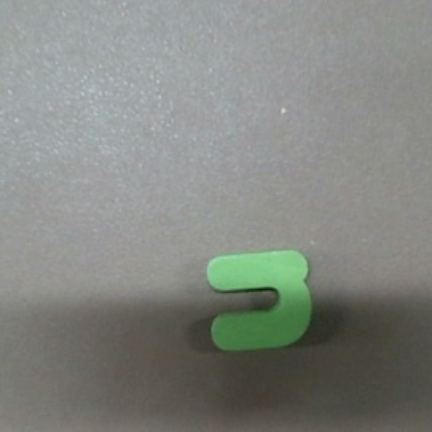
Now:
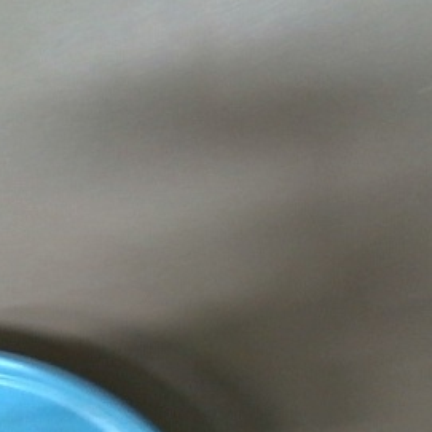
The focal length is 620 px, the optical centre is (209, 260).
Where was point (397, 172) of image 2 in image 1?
out of view
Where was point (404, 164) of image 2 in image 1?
out of view
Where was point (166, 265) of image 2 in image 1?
out of view
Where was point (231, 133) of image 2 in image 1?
out of view
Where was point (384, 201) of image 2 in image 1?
out of view
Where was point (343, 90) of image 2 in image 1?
out of view
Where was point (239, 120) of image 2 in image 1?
out of view
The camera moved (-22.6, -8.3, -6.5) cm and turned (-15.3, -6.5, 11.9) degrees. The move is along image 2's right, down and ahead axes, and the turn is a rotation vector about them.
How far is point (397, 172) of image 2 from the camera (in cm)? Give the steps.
Match in image 1: out of view, so can't triangulate
Depth by eye ≈ 19.8 cm
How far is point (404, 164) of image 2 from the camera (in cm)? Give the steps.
Match in image 1: out of view, so can't triangulate
Depth by eye ≈ 19.8 cm
